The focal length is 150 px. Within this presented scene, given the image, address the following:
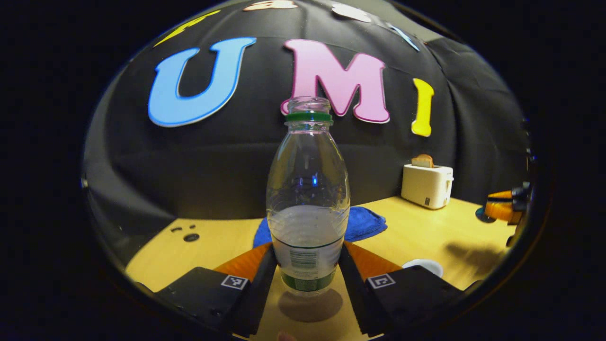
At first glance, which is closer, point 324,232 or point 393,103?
point 324,232

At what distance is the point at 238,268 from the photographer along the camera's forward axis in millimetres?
82

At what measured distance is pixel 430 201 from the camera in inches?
15.75

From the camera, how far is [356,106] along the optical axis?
0.380 metres

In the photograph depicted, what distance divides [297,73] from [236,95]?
0.547ft

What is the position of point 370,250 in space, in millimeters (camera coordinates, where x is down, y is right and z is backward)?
(195, 150, -271)

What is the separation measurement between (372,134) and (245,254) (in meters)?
0.472

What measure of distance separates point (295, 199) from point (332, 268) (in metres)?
0.085

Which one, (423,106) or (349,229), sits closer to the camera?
(349,229)

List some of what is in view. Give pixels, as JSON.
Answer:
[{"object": "clear bottle", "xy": [307, 208]}, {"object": "pale wooden table", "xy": [426, 237]}]

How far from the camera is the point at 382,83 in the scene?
1.245 ft

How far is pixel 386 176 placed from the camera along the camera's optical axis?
0.504 m

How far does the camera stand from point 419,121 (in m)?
0.458

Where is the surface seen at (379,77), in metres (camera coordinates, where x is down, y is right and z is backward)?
(-0.373, 0.262, -0.371)

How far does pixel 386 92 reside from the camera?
15.44 inches

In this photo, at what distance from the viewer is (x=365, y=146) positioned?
43.3 centimetres

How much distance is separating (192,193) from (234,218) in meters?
0.153

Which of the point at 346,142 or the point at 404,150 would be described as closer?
the point at 346,142
